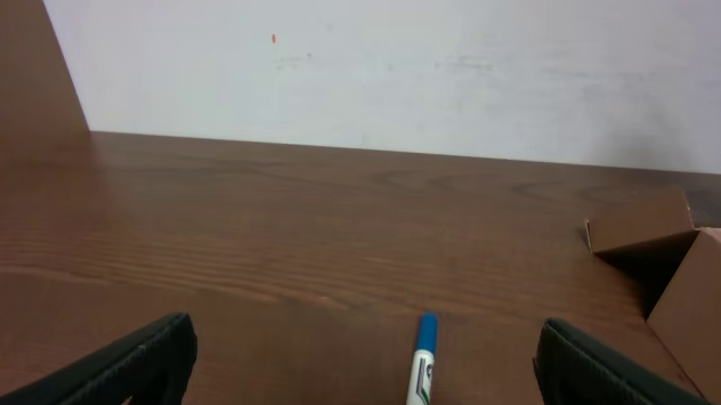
the depth at the point at [330, 372]? 27 cm
Which one's nearer, the point at [504, 331] or the point at [428, 112]? the point at [504, 331]
depth from camera for the point at [63, 322] 31 cm
Depth order question: does the point at [30, 272] come after the point at [90, 86] going away from the camera? True or false? false
What's the distance to the point at [332, 309] from the camera position? 33 cm
